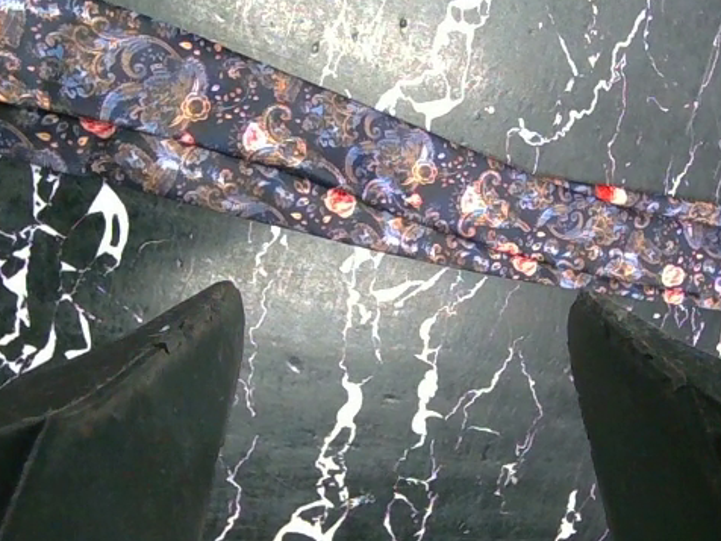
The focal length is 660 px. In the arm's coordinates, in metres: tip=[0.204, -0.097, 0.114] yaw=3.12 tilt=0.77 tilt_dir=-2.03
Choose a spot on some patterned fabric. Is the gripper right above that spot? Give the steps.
Patterned fabric: at (35, 73)
Where the gripper would land: (304, 222)
Offset right in the image ≈ -0.080 m
Offset up in the image ≈ 0.052 m
Image right, in the arm's axes = (cos(yaw), sin(yaw)) = (cos(3.12), sin(3.12)) = (-1.000, 0.022)
Image up, in the arm's axes = (-sin(yaw), cos(yaw)) = (-0.022, -1.000)
Move = offset right × image right + offset up × image up = -0.080 × (-1.000, 0.022) + 0.052 × (-0.022, -1.000) = (0.079, -0.054) m
Goal = tip + move = (0.204, -0.097) + (0.079, -0.054) = (0.283, -0.151) m
Distance to move = √(0.079² + (-0.054)²) = 0.096 m
Lined up (within 0.02 m)? 0.096 ≥ 0.02, so no
